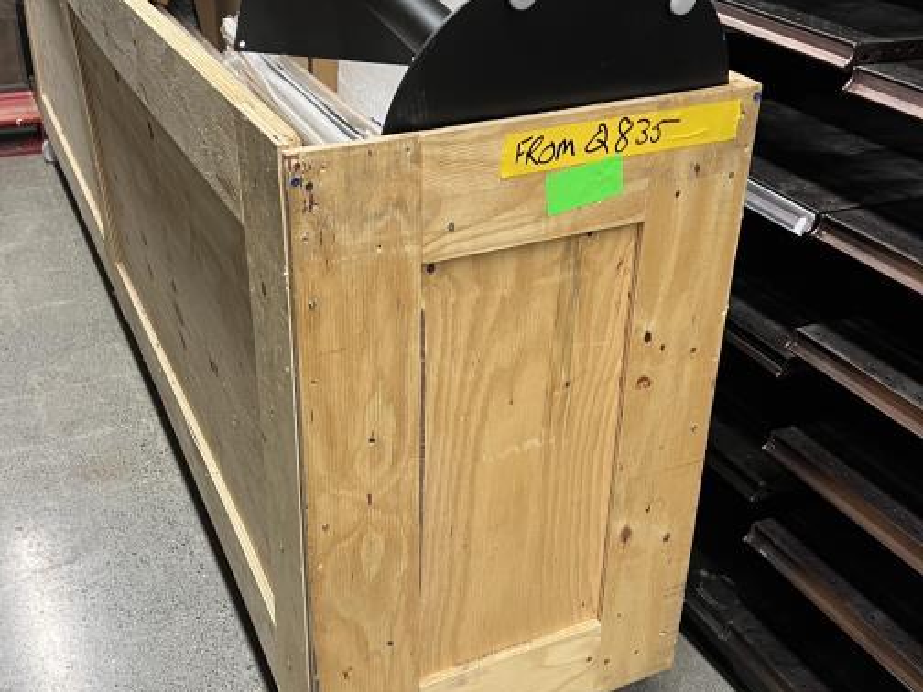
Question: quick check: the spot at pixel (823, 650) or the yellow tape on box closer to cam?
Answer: yellow tape on box

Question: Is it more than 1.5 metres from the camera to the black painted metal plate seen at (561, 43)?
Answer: yep

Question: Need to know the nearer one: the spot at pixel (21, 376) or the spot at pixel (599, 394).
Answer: spot at pixel (599, 394)

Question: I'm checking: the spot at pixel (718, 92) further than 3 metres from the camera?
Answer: nope

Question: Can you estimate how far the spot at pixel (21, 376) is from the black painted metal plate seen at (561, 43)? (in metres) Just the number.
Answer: 2.18

